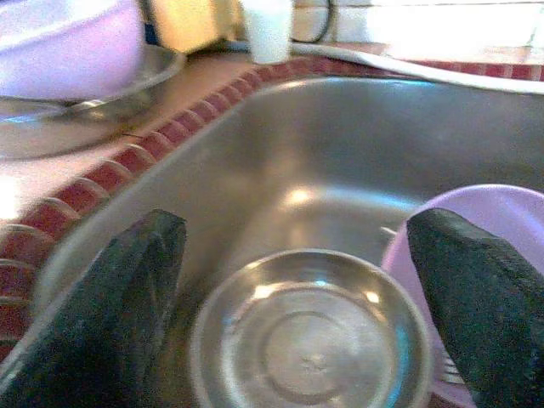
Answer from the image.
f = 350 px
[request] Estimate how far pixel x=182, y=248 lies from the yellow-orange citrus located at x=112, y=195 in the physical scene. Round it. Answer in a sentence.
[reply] I can't spot any yellow-orange citrus.
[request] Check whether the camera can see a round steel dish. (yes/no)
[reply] yes
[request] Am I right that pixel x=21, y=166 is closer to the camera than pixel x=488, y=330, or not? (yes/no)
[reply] no
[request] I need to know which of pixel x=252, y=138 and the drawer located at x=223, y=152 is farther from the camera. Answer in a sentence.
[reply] I can't see the drawer here.
